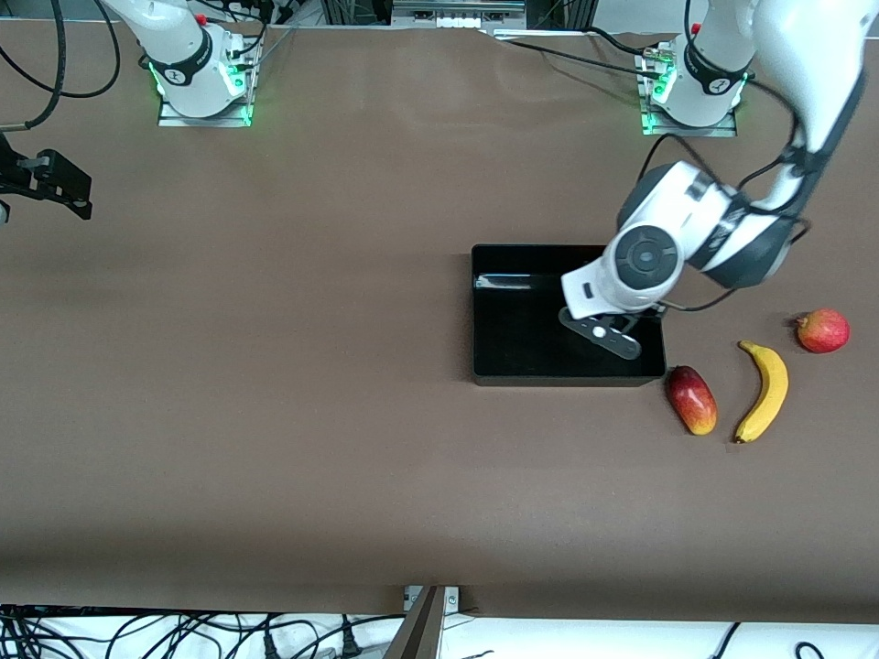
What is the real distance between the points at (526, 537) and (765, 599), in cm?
39.2
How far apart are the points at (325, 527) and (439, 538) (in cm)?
19.2
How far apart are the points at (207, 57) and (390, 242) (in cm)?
51.5
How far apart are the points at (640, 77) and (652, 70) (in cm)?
3.3
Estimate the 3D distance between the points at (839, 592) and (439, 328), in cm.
79.2
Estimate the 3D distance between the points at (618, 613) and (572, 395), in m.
0.358
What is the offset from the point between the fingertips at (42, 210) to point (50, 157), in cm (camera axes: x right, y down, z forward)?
6.9, -3.4, -9.0
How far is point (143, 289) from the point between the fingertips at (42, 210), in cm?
48.1
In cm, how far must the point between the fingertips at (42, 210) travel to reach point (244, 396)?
48.3
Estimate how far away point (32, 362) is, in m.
1.090
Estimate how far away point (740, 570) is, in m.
0.981
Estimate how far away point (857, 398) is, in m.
1.074
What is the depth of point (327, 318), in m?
1.121
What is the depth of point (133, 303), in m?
1.127
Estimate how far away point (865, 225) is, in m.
1.183
